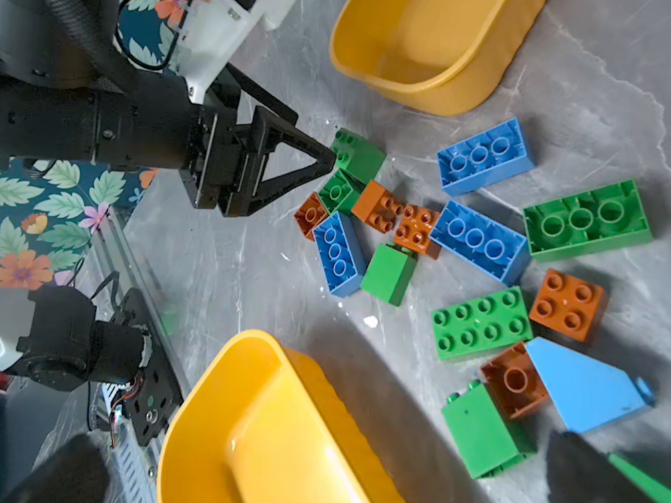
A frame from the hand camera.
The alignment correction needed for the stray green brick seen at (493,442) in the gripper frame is 10.0 centimeters right and 14.0 centimeters down.
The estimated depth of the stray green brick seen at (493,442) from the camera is 25.1 centimeters.
